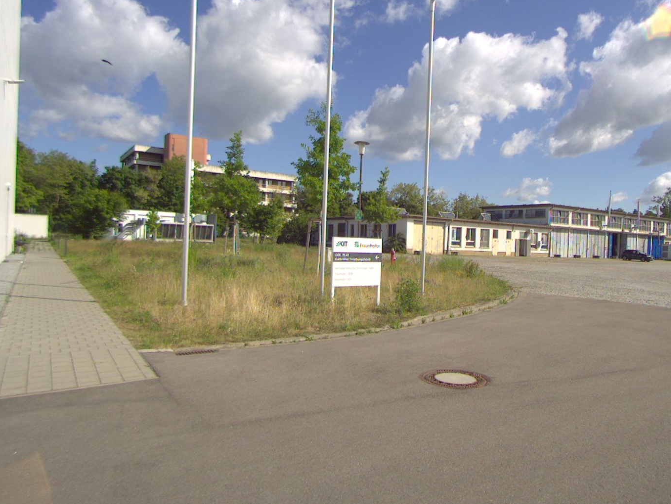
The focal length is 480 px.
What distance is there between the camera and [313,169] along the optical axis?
658 inches

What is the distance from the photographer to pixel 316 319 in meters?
8.41

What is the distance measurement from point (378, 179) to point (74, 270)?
17.2 meters

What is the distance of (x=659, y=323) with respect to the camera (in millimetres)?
9028

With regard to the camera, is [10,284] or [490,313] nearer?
[490,313]

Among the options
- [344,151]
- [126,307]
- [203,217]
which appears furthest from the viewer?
[203,217]

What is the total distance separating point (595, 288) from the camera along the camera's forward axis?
1637cm

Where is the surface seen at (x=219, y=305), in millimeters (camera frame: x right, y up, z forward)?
(-2091, -932, 9058)

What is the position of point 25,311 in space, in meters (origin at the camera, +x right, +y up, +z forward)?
(-5.13, -0.95, 8.53)

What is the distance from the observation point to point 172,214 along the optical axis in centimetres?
6098

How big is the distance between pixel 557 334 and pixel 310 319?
4.17 m

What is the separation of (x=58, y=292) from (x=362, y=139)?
12.9 m

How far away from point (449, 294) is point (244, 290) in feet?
16.6

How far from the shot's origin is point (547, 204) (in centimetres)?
6654

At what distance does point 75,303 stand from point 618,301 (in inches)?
513

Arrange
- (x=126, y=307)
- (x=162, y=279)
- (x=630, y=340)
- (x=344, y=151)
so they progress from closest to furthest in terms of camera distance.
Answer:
(x=630, y=340), (x=126, y=307), (x=162, y=279), (x=344, y=151)

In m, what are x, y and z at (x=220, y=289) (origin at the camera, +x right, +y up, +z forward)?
(-2.58, -0.82, 11.22)

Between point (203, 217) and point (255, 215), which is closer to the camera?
point (255, 215)

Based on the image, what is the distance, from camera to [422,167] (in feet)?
43.7

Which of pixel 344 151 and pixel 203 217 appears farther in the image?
pixel 203 217

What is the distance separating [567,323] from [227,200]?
1786 cm

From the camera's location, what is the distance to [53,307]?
356 inches

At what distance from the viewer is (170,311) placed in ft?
28.0
